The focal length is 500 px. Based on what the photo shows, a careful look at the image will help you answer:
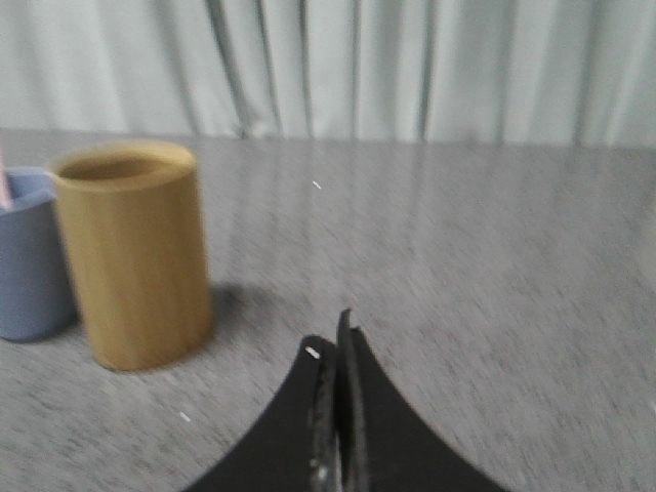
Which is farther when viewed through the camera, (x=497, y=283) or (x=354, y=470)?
(x=497, y=283)

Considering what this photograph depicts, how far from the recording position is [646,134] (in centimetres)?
72.4

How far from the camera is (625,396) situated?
298mm

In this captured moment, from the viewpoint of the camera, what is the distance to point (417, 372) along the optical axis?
0.318 metres

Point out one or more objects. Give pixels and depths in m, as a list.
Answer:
- cup (29, 255): 0.320 m
- holder (131, 253): 0.282 m

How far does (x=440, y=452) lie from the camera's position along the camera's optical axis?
0.226 ft

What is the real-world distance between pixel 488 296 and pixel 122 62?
2.214 feet

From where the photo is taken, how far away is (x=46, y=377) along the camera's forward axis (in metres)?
0.319

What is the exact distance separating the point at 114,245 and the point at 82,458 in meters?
0.112

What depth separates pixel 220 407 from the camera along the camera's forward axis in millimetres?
294

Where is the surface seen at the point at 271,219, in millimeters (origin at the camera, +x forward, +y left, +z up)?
(527, 56, 15)

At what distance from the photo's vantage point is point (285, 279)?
0.421 m

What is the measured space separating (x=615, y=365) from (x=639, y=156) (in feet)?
1.564

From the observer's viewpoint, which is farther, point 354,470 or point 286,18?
point 286,18

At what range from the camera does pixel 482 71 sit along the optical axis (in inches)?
28.47

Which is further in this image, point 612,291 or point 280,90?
point 280,90

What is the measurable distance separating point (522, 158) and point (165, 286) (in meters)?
0.550

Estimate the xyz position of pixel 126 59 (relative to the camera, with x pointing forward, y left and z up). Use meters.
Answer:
(0.789, 0.307, 0.270)
